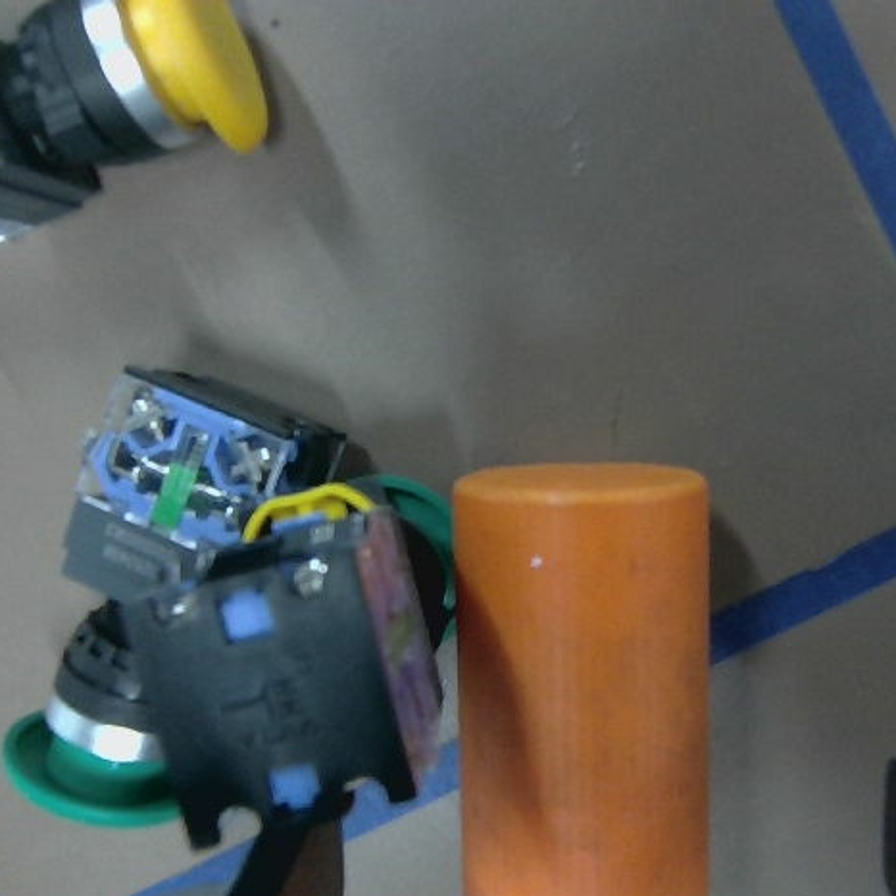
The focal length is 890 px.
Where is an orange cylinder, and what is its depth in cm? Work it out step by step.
Position in the image: (583, 558)
Edge pixels: (459, 696), (705, 692)
Size in pixels = sqrt((705 - 459)^2 + (696 - 692)^2) = 246 px
Actual size ≈ 4.2 cm
Distance = focal length * actual size / size in pixels = 890 * 4.2 / 246 = 15.2 cm
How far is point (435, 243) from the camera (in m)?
0.18
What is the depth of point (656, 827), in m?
0.14
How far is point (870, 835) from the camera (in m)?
0.19
